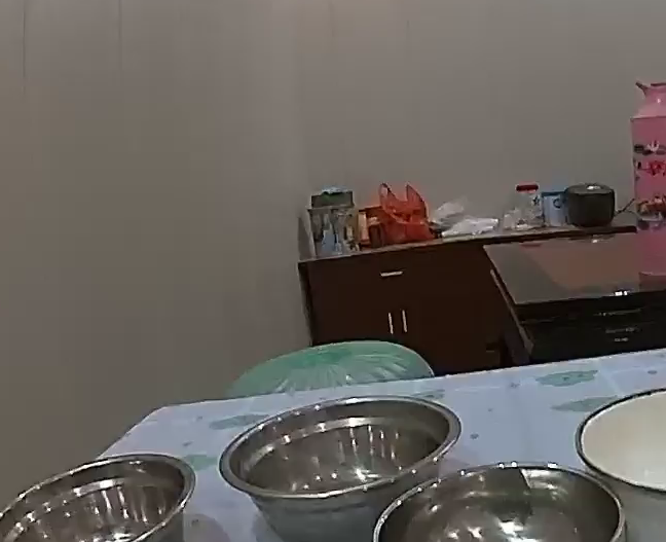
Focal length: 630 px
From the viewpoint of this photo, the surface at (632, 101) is 287 centimetres away.
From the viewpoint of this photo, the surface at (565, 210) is 272 centimetres away.
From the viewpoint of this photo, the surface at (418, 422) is 46 centimetres away.
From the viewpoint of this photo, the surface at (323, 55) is 308 centimetres away.
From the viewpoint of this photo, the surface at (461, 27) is 296 centimetres away.
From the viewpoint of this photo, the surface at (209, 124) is 199 centimetres away.
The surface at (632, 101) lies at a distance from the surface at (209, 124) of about 210 centimetres.
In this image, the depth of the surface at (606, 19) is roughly 283 centimetres.
